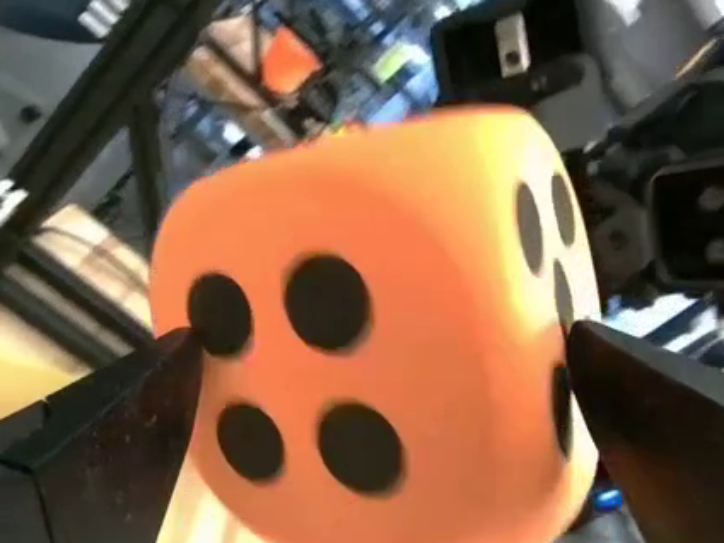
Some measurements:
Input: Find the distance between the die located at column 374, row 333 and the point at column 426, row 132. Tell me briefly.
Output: ~39mm
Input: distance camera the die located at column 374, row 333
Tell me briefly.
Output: 106mm, roughly.
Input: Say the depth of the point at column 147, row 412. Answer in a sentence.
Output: That's 82mm.
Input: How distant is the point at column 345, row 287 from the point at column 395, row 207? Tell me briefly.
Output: Around 18mm.
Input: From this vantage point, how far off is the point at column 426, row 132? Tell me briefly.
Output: Close to 104mm.
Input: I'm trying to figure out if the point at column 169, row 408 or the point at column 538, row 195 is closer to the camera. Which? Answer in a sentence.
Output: That's the point at column 169, row 408.
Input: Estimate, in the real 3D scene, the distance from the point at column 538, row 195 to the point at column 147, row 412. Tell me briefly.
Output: About 82mm, straight-line.
